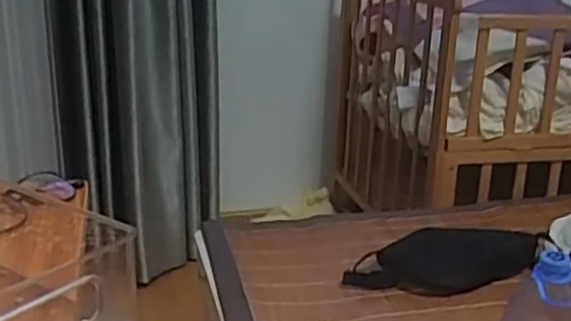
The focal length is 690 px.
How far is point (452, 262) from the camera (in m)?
1.165
